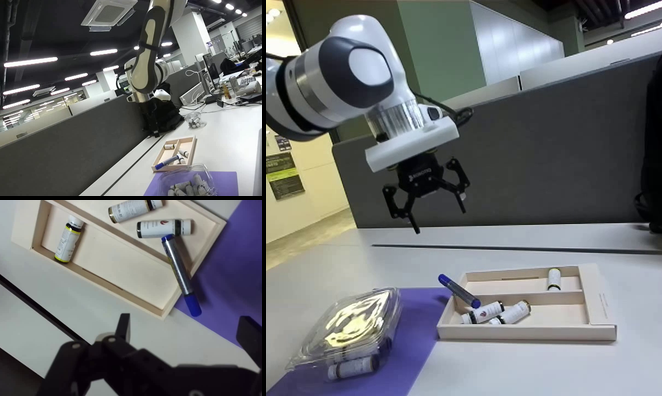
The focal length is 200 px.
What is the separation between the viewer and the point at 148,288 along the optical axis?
350 millimetres

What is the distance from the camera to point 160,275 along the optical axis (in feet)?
1.101

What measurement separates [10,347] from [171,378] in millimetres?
515

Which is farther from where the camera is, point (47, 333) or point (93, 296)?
point (47, 333)

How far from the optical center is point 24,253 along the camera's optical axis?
0.380 m

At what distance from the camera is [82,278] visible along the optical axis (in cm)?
34.5

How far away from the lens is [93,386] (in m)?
0.489

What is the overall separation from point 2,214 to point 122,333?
1.159ft

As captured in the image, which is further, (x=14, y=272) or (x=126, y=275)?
(x=14, y=272)

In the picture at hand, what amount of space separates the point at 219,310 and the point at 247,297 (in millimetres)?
49

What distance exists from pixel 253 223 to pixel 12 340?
531 millimetres

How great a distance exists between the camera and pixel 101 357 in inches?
4.47

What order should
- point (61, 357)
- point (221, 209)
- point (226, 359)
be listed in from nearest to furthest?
point (61, 357), point (221, 209), point (226, 359)

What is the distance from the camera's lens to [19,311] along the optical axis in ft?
1.437

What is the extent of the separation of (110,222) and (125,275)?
0.290ft

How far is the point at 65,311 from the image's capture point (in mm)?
414

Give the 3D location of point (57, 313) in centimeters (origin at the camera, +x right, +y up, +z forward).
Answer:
(-14.7, -3.2, 42.0)

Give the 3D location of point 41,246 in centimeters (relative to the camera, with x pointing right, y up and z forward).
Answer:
(-15.4, 8.9, 36.1)

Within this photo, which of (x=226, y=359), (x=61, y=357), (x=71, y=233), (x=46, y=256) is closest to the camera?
(x=61, y=357)

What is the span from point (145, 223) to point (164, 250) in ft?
0.172

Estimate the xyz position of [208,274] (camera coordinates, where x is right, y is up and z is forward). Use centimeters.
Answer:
(12.7, 3.9, 32.0)

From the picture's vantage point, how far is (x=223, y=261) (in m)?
0.306

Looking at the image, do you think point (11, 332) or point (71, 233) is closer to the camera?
point (71, 233)
